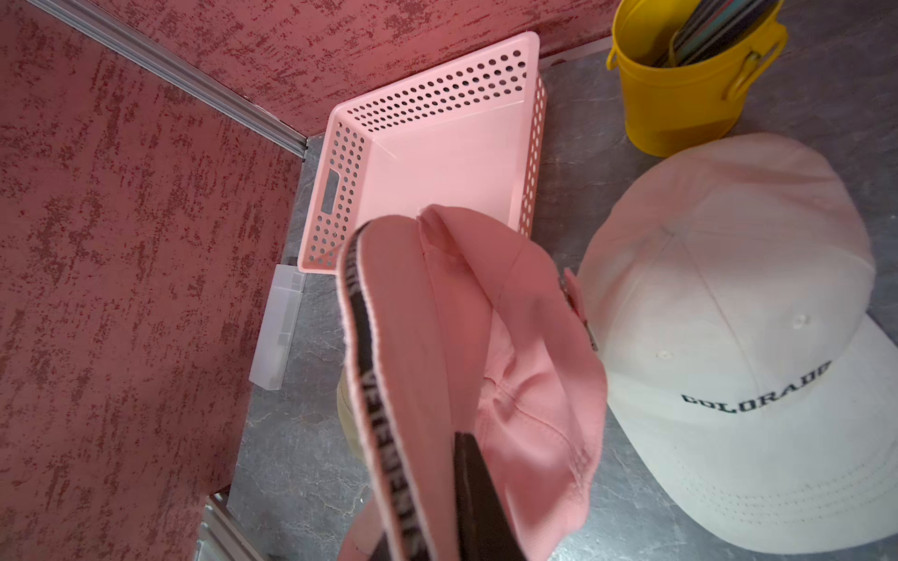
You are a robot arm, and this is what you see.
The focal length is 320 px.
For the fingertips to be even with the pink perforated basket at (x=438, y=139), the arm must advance 44.1 cm.
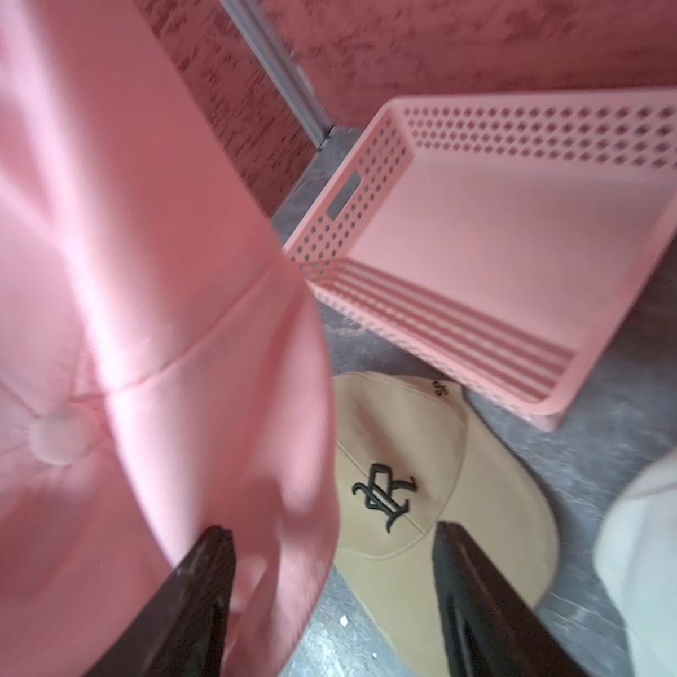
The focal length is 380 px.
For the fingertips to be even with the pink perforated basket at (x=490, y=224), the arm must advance 36.1 cm.
